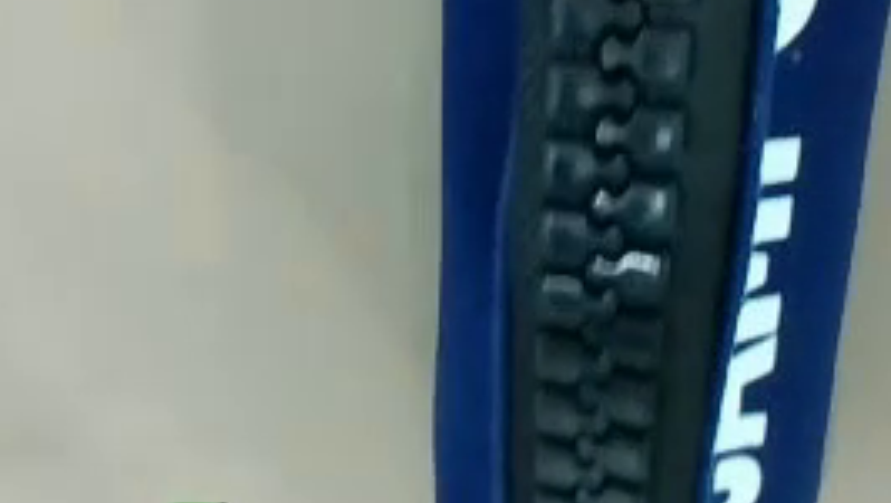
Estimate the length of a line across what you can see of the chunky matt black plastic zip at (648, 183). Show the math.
True size ≈ 2.3 cm
Endpoints: (518, 180), (739, 186)
Size in the image = √((739 - 518)² + (186 - 180)²) = 221 px
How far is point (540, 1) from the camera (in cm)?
11.9
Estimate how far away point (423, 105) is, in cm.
23.2
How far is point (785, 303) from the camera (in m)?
0.22
